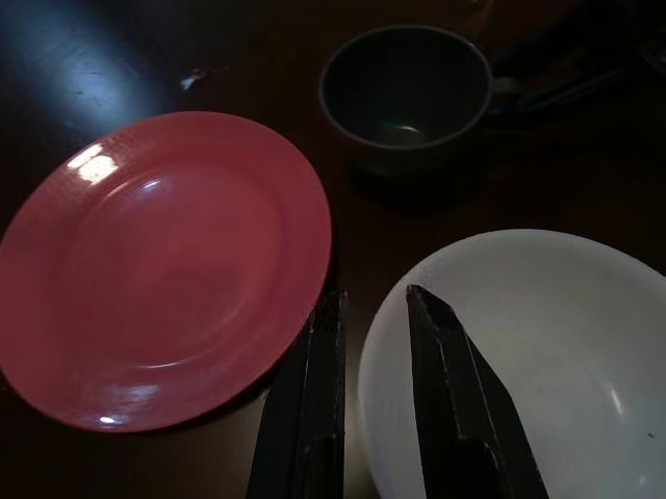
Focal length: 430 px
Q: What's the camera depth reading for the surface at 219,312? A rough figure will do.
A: About 25 cm.
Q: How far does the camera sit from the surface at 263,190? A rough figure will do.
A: About 28 cm.
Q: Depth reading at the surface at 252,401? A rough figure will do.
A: About 22 cm.
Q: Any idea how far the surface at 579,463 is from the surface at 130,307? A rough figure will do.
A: About 25 cm.
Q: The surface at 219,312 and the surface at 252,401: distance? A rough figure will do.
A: About 6 cm.
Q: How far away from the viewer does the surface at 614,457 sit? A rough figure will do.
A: About 19 cm.
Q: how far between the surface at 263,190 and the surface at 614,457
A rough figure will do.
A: About 24 cm.
